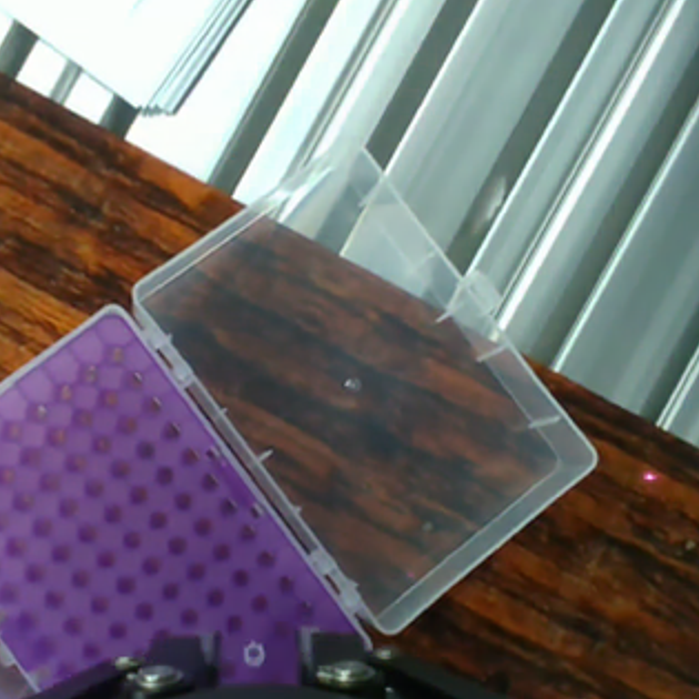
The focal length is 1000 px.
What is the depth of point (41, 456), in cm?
27.9
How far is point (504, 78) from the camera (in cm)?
33.0
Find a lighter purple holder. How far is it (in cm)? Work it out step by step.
Location: (80, 502)
Opposite edges: (1, 640), (238, 464)
Apparent size = √((238 - 1)² + (640 - 464)²) = 295 px
Actual size ≈ 8.1 cm
Distance = focal length · actual size / apparent size = 1000 · 8.1 / 295 = 27.5 cm
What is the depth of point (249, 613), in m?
0.277
